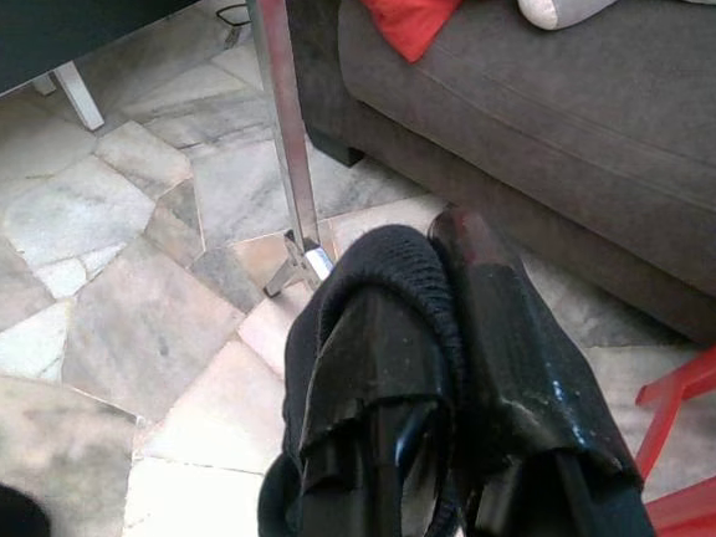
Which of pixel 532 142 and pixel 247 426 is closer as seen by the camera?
pixel 532 142

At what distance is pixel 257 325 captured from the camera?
875 mm

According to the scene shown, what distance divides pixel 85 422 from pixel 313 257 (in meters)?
0.524

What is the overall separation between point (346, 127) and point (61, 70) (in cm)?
65.4

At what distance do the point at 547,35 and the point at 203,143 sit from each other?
81.7cm

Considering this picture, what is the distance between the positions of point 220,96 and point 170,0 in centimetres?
24.8

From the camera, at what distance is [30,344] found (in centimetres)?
87.7

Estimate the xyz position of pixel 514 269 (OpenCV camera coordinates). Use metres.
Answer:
(0.023, 0.000, 0.073)

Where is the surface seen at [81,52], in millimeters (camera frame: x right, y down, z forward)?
(-552, -431, 1011)

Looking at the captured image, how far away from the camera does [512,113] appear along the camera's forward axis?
2.120 ft

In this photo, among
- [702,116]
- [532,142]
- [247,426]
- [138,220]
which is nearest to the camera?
[702,116]

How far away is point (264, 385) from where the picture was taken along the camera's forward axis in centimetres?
80.7

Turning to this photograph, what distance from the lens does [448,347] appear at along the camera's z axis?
0.062 m

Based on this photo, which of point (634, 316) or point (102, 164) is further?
point (102, 164)

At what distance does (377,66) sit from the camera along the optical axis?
759 millimetres

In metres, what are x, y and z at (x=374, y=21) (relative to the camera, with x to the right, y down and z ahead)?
(0.025, -0.353, 0.720)

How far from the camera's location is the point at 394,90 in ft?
2.505

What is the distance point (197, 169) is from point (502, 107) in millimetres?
718

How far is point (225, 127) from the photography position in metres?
1.205

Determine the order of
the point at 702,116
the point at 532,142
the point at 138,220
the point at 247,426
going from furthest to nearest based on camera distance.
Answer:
the point at 138,220 > the point at 247,426 > the point at 532,142 > the point at 702,116

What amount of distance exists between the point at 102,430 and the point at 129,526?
6.13 inches

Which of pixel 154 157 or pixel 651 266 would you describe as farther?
pixel 154 157

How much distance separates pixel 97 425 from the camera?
0.785m
